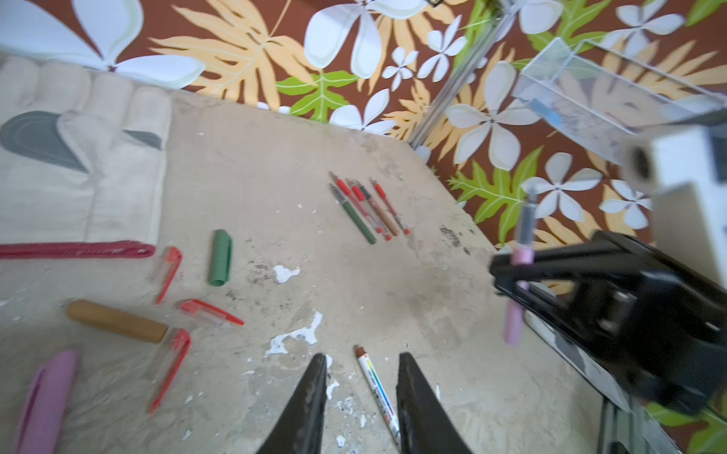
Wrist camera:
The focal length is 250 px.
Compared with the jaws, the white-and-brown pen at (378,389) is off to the right.
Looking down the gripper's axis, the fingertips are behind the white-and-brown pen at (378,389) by 0.093 metres.
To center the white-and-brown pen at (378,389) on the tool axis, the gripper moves 0.016 metres to the right and 0.160 metres down.
